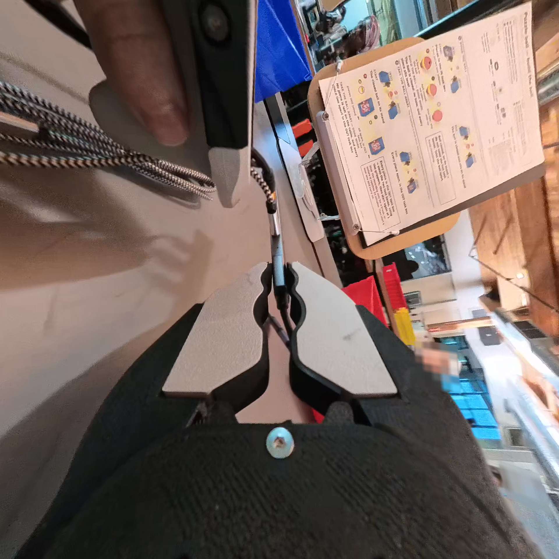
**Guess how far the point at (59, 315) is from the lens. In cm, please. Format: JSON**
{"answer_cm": 10.9}

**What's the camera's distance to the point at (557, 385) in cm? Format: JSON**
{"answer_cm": 351.3}

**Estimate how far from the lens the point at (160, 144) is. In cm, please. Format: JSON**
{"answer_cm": 9.8}

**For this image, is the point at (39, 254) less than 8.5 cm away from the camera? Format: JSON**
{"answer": false}

